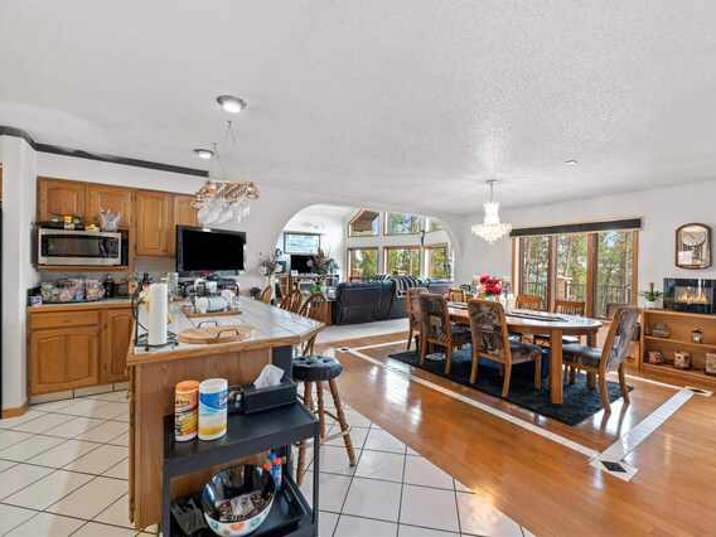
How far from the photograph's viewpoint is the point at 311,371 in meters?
2.02

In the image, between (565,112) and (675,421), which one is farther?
(675,421)

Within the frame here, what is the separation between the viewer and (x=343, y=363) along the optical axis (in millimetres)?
4385

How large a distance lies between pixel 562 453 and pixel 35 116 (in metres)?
4.59

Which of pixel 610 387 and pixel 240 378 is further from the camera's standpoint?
pixel 610 387

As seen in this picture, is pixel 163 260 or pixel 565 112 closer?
pixel 565 112

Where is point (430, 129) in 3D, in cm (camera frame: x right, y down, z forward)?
(58, -111, 269)

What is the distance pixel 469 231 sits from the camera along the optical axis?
702 cm

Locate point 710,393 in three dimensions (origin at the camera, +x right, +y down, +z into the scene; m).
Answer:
(3.65, 1.30, 3.37)

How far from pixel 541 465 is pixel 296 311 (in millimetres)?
2223

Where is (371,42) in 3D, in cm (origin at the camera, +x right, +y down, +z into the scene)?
(7, -109, 164)

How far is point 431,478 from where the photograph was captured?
2.04 metres

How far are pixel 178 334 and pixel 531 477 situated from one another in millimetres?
2184

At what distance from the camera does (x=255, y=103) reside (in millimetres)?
2361

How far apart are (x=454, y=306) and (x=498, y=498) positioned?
2.77 metres

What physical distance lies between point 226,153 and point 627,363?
562cm

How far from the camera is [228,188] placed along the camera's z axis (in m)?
3.15

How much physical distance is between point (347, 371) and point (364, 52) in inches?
130

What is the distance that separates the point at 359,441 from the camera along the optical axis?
8.12 feet

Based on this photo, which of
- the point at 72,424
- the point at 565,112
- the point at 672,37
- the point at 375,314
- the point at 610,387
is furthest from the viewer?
the point at 375,314

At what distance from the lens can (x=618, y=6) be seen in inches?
53.2

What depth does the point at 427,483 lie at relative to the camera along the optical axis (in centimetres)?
199

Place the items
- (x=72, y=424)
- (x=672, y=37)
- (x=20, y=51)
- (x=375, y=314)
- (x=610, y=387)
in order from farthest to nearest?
(x=375, y=314), (x=610, y=387), (x=72, y=424), (x=20, y=51), (x=672, y=37)
